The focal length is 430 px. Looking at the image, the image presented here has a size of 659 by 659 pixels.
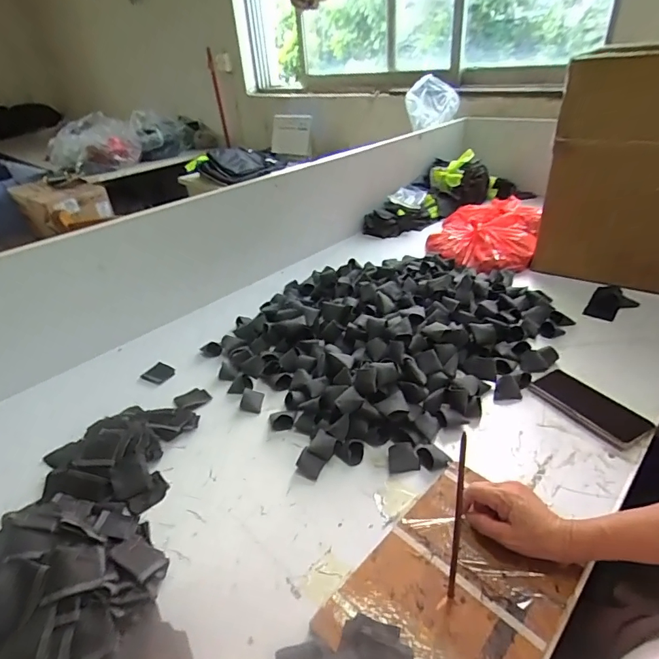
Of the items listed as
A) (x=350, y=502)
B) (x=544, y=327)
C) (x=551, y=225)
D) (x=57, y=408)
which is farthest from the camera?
(x=551, y=225)

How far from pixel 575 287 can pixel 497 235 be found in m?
0.224

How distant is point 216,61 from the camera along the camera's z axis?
2452mm

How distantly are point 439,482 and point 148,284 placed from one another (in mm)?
763

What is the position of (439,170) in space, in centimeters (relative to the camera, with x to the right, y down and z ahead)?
(36.2, -52.4, 142.3)

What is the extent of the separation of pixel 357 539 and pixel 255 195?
2.588ft

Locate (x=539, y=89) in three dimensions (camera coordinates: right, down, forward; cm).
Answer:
(65.0, -74.5, 134.1)

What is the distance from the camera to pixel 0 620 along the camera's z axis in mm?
406

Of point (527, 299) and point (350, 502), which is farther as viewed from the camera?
point (527, 299)

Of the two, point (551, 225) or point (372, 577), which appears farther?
point (551, 225)

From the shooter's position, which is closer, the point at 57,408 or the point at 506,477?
the point at 506,477

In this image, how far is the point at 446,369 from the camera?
71.4 centimetres

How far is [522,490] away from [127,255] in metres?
0.856

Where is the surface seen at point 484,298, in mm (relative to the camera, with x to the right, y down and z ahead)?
(325, -65, 906)

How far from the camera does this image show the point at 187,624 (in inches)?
17.57

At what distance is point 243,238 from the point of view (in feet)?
3.510

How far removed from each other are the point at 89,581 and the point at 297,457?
285 mm

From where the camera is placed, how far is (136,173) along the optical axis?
8.216 feet

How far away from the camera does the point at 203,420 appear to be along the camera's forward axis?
709 mm

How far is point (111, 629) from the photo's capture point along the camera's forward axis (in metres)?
0.413

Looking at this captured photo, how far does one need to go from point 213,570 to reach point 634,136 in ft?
3.133

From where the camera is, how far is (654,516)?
419 mm

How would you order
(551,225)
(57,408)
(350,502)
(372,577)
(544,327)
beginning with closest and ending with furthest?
1. (372,577)
2. (350,502)
3. (57,408)
4. (544,327)
5. (551,225)
